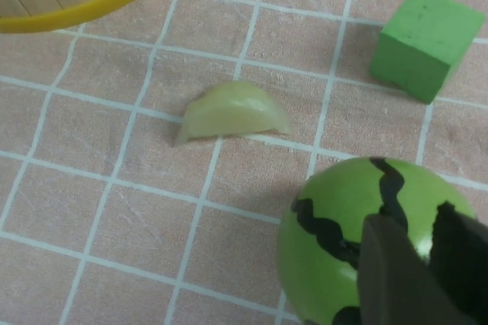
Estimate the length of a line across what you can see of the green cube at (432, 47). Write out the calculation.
Real size ~ 3.6 cm
Edge pixels: (388, 21), (459, 63)
Size in pixels = sqrt((459 - 388)**2 + (63 - 21)**2) = 82 px
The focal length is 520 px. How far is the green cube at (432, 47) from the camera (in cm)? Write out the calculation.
Depth = focal length * real size / size in pixels = 520 * 3.6 / 82 = 22.8 cm
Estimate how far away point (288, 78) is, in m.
0.277
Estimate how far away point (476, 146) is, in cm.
25.4
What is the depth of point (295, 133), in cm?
26.7
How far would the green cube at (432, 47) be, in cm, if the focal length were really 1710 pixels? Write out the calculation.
Depth = focal length * real size / size in pixels = 1710 * 3.6 / 82 = 75.1 cm
